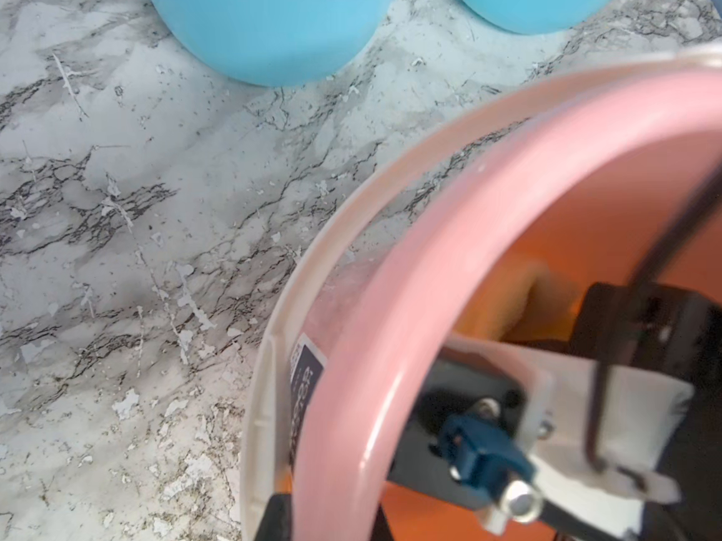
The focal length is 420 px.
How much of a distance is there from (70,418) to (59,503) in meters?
0.042

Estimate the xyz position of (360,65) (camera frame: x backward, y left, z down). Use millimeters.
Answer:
(-327, 2, -147)

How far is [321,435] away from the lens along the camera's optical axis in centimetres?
6.7

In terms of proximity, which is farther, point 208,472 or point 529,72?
point 529,72

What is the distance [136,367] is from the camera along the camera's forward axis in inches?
9.33

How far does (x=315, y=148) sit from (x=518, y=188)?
0.797 feet

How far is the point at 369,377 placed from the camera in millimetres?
67

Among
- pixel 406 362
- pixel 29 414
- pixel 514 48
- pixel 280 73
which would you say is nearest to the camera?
pixel 406 362

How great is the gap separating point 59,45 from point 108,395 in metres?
0.216

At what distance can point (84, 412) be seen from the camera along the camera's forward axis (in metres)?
0.224

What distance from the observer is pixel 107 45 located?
10.51 inches

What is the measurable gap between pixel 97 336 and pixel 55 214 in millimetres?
75

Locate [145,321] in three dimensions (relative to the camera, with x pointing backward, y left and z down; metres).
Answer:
(-0.243, 0.133, 0.029)

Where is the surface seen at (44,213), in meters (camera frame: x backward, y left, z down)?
(-0.235, 0.193, -0.032)

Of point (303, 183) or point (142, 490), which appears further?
point (303, 183)

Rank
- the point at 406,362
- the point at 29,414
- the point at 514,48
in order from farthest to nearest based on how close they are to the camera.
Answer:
the point at 514,48
the point at 29,414
the point at 406,362

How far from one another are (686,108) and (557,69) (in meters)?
0.345

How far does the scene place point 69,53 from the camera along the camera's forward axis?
25.8 cm

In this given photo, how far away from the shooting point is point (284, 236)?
0.925 feet

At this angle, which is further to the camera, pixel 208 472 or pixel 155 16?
pixel 155 16

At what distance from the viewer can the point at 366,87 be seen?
1.064 ft

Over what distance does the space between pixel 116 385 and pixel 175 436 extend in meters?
0.044

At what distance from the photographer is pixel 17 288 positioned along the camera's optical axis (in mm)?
223
